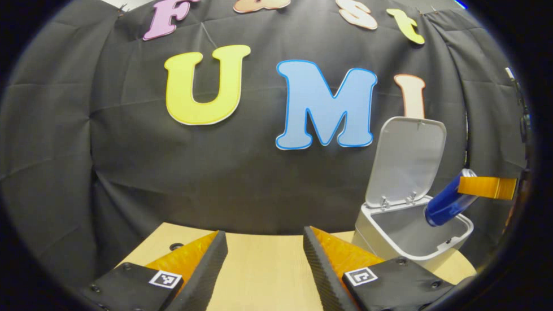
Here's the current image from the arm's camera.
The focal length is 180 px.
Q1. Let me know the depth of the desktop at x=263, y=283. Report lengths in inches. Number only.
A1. 15.5

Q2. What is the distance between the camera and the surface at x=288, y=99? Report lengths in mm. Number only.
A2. 563

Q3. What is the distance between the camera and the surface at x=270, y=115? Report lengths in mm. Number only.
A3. 576

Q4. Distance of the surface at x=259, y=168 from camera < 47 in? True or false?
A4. True

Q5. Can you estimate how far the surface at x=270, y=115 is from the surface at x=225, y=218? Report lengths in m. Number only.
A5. 0.462

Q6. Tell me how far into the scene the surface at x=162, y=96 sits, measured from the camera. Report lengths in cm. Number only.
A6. 54.0

